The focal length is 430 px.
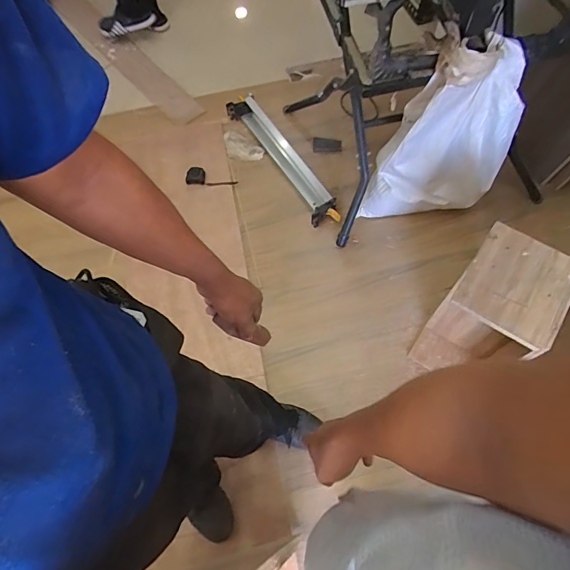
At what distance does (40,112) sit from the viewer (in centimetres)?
26.9

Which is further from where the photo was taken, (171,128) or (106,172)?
(171,128)

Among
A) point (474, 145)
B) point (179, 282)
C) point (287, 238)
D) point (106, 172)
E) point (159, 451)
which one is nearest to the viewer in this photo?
point (106, 172)

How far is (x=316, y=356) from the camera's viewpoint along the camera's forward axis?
54.58 inches

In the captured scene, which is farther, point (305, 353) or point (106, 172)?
point (305, 353)

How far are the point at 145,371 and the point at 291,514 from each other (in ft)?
3.056

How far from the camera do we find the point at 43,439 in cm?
25.6

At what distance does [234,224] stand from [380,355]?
70.1 cm

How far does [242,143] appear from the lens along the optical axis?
5.577 ft

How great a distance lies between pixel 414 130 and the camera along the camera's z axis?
1133 millimetres

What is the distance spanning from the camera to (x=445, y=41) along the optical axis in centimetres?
97.6

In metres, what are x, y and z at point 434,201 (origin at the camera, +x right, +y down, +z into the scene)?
(0.489, -0.274, 1.391)

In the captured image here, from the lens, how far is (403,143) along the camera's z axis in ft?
3.817

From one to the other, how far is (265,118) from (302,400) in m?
1.072

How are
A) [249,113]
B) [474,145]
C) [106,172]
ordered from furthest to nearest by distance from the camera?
[249,113]
[474,145]
[106,172]

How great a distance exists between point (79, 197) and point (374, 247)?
121.3 centimetres

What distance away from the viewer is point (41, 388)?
0.263 m

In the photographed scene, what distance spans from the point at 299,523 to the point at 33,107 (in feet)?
3.893

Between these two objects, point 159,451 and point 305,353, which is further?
point 305,353

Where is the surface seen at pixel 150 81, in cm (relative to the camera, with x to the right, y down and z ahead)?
(-58.5, -88.9, 188.4)

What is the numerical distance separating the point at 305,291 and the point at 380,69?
28.42 inches

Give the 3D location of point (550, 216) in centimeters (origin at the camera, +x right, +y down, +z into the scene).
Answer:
(95.0, -24.5, 151.7)

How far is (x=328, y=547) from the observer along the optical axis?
43.8cm
